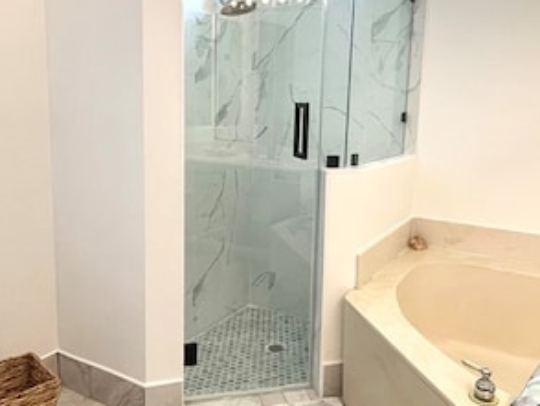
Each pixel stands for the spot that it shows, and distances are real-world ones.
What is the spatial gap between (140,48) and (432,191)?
166cm

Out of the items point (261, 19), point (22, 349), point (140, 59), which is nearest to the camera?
point (140, 59)

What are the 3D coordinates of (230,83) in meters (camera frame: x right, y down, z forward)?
(-0.21, -0.64, 2.75)

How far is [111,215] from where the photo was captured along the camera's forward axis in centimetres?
209

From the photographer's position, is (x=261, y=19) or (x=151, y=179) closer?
(x=151, y=179)

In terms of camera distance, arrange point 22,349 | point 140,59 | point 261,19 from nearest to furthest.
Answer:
point 140,59 < point 22,349 < point 261,19

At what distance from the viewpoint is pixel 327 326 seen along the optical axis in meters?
2.33

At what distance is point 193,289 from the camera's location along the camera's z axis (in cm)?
257

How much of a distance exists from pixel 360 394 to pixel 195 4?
6.24 ft

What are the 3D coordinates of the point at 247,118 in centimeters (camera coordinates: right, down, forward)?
(-12, -47, 283)

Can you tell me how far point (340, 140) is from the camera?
2.45 m

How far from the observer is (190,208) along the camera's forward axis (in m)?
2.48

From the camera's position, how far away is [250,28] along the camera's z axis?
2.81m

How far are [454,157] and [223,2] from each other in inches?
57.1

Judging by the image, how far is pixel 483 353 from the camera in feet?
8.19

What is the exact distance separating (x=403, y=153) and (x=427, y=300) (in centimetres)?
77

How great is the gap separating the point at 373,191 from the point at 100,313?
132cm

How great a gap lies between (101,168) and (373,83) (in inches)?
56.4

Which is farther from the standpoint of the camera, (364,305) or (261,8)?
(261,8)

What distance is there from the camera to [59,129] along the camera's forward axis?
215cm

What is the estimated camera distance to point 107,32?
1.94 meters

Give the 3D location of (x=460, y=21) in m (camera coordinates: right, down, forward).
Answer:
(0.95, -0.91, 2.53)

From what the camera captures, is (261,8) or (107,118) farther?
(261,8)
